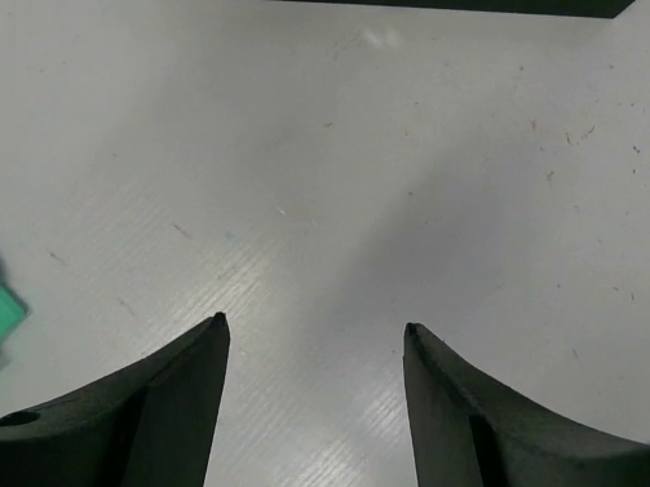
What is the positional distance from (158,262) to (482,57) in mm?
272

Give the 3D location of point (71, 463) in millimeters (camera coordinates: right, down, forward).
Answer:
(-31, 27, 61)

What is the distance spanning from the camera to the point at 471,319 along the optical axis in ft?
1.163

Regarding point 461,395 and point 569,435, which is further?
point 461,395

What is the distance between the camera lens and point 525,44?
368 millimetres

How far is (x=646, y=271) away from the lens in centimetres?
36.0

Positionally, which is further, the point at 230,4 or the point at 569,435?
the point at 230,4

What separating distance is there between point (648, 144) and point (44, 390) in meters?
0.463

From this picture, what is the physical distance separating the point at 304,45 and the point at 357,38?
1.49 inches

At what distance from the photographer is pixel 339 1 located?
1.190 feet

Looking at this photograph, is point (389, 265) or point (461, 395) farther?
point (389, 265)

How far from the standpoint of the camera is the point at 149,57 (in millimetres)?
359

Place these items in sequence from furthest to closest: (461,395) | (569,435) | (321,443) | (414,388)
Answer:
1. (321,443)
2. (414,388)
3. (461,395)
4. (569,435)

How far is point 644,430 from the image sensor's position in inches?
13.89

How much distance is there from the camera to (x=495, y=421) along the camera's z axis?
0.245ft

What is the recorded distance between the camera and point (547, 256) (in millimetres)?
359

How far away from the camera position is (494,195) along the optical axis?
1.182 feet

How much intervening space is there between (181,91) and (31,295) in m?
0.174

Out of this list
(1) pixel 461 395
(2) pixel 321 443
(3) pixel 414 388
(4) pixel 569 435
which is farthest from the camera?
(2) pixel 321 443

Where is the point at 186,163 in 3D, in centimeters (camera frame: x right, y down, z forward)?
(-9.6, -5.5, 35.5)

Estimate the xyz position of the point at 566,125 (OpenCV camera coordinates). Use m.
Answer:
(0.175, -0.085, 0.365)

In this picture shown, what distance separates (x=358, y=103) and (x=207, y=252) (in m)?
0.148

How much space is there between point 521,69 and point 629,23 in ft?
0.293
